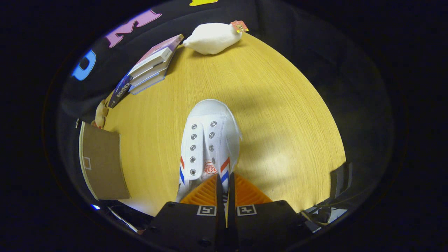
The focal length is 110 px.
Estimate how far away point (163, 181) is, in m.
0.196
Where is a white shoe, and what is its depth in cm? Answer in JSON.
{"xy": [209, 143], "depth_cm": 14.3}
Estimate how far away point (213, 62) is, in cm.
27.3
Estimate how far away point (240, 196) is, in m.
0.089
